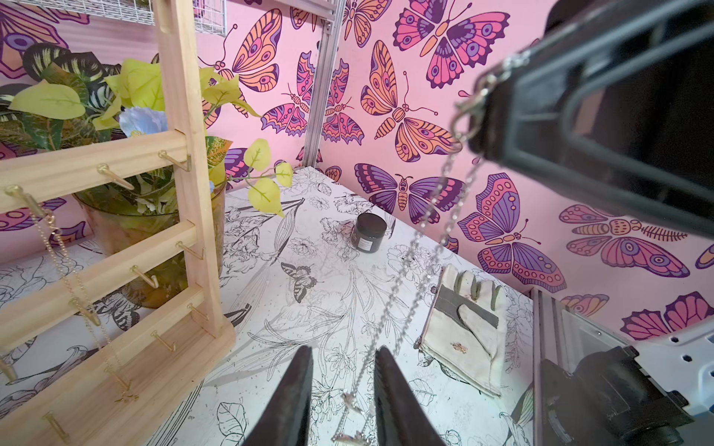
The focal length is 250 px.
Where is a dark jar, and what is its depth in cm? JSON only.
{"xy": [370, 226], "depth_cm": 55.7}
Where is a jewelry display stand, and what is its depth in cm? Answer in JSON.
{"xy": [197, 333], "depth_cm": 34.0}
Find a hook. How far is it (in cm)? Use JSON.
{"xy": [102, 168], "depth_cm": 16.5}
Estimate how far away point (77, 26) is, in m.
0.34
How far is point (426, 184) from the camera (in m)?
0.69
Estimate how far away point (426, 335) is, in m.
0.44
